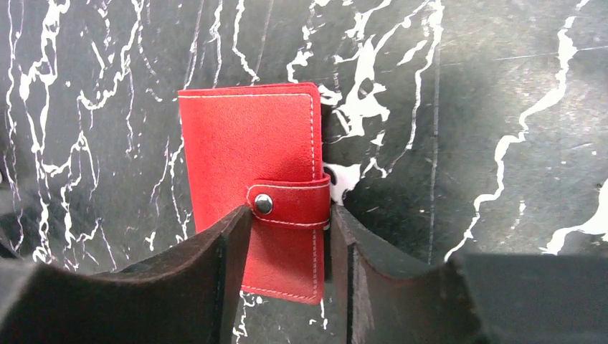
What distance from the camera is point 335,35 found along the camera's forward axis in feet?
0.436

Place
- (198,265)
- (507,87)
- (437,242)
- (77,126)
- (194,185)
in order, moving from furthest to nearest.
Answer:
(77,126) → (194,185) → (437,242) → (507,87) → (198,265)

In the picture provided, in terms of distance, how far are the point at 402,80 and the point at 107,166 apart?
0.676ft

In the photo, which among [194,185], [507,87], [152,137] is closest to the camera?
[507,87]

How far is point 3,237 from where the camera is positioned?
0.322 m

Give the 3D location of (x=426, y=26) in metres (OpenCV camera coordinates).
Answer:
(0.047, -0.057, 0.118)

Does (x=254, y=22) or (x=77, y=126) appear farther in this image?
(x=77, y=126)

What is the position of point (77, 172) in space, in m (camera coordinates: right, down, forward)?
(-0.175, -0.002, 0.238)

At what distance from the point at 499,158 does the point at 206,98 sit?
0.126 m

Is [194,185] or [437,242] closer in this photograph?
[437,242]

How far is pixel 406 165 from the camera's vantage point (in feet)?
0.438

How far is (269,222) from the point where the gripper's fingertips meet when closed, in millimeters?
10

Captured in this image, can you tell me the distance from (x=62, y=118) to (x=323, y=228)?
0.217 metres

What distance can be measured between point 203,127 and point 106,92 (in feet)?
0.333

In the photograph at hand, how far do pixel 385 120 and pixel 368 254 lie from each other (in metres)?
0.068

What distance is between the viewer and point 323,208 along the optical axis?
5.47 inches

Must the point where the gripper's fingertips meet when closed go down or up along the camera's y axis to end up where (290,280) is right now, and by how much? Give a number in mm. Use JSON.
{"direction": "down", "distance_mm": 35}

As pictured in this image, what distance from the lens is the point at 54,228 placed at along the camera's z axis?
273 mm

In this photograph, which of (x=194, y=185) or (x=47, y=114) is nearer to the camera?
(x=194, y=185)

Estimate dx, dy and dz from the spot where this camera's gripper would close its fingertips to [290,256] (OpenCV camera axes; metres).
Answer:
(0.001, 0.022, 0.001)

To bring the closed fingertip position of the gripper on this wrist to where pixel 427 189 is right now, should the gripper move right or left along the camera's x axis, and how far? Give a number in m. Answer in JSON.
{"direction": "right", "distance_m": 0.060}

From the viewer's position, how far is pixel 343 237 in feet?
0.351

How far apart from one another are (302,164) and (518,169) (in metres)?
0.085

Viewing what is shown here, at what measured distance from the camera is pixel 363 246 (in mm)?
91

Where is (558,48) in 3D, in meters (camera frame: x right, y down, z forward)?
(0.086, -0.043, 0.103)

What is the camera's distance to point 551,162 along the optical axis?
11.2 cm

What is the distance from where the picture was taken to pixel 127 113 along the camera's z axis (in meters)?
0.199
